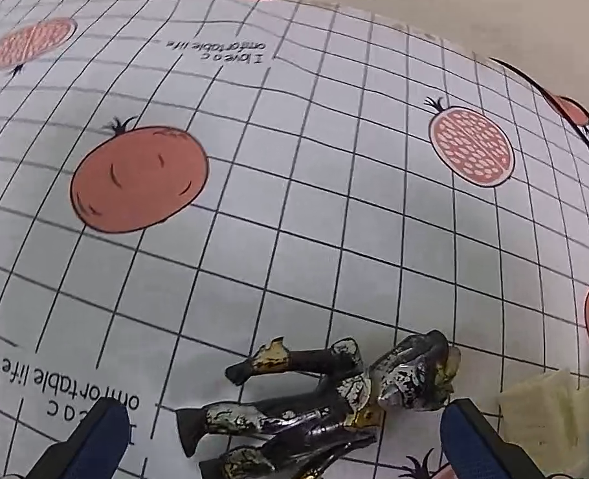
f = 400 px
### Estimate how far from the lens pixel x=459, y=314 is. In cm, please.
17.0 cm from the camera.

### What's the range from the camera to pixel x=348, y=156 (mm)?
I'd estimate 202 mm.

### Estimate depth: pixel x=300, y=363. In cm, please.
Close to 12.3 cm.

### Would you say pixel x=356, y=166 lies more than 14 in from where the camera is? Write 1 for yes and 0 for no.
0

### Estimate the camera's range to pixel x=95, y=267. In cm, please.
15.4 cm or so.

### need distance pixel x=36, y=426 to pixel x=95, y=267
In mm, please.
My estimate is 72 mm.

